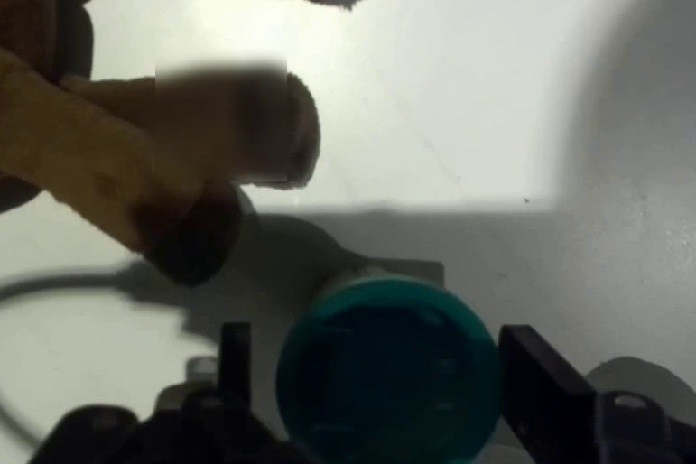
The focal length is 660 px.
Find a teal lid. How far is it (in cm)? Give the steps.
Pixel: (386, 367)
Opposite edges: (309, 311), (476, 455)
Apparent span = √((476 − 309)² + (455 − 311)²) = 221 px
Actual span ≈ 5.0 cm
Depth = focal length × actual span / apparent span = 660 × 5.0 / 221 = 14.9 cm
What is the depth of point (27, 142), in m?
0.145
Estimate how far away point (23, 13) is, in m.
0.153
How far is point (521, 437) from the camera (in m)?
0.151
